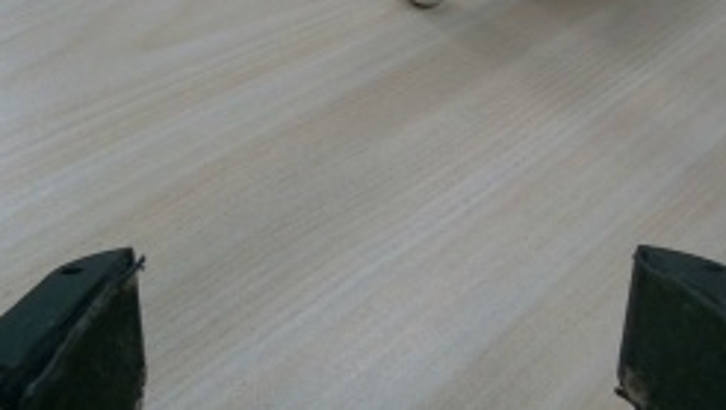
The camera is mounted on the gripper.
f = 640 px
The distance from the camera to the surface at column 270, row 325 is 13.7 cm.
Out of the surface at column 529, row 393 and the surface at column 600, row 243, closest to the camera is the surface at column 529, row 393.
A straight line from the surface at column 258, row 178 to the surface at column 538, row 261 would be 7.3 cm long.
